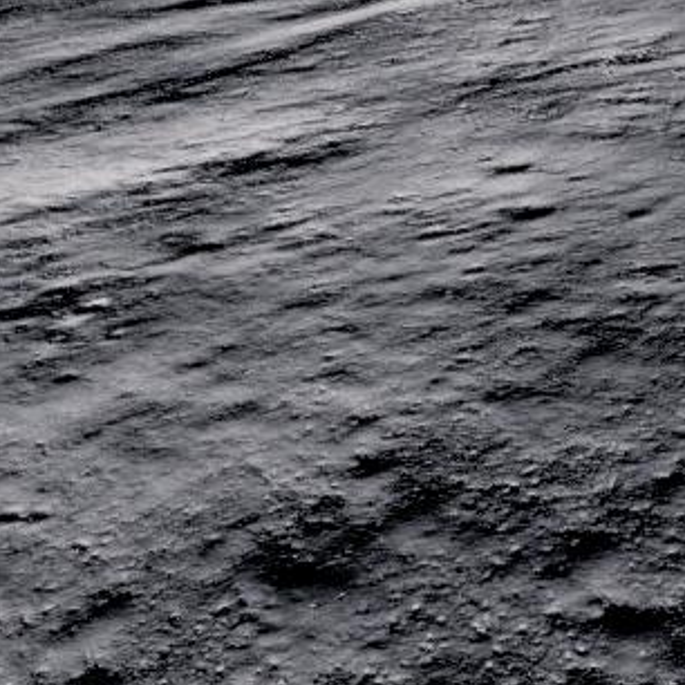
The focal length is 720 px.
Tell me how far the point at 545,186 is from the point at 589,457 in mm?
9410

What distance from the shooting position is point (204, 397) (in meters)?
12.7

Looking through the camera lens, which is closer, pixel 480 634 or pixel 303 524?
pixel 480 634

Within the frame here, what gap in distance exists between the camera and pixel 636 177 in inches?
610

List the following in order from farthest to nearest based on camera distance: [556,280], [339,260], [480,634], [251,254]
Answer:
[251,254] > [339,260] > [556,280] > [480,634]

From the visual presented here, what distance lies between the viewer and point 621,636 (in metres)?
6.65

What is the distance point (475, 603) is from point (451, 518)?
131 centimetres

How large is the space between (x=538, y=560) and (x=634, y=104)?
16.1m

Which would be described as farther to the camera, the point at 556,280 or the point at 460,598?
the point at 556,280

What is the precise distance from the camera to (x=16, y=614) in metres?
9.34

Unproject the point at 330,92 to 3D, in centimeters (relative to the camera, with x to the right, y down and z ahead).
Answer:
(-25, -1026, 3182)

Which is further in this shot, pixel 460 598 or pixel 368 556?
pixel 368 556

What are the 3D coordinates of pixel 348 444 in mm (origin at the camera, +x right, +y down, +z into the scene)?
(125, 1514, 10467)

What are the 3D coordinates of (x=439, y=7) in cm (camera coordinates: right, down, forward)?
(566, -1815, 4128)

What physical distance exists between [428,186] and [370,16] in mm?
29951

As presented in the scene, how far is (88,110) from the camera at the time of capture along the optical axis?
40731 millimetres

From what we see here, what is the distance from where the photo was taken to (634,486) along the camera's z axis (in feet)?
26.8

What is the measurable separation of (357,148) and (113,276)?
8891 mm

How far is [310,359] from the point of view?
12858 mm

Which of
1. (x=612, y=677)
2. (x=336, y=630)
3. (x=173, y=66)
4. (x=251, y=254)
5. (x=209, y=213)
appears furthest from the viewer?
(x=173, y=66)

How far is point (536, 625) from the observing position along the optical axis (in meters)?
7.05

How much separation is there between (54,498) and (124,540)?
1866 millimetres

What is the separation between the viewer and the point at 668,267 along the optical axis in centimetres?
1205
